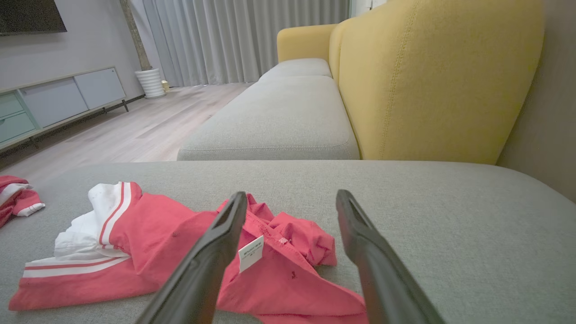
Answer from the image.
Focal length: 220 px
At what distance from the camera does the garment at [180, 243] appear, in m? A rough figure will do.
It's roughly 0.22 meters from the lens.
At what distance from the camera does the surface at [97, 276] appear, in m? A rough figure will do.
It's roughly 0.24 meters from the lens.
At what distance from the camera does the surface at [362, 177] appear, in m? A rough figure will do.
It's roughly 0.38 meters from the lens.
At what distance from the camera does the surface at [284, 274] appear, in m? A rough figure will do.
It's roughly 0.20 meters from the lens.
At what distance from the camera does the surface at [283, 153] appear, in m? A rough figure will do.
It's roughly 0.62 meters from the lens.
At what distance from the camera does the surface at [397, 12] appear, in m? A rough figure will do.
It's roughly 0.45 meters from the lens.
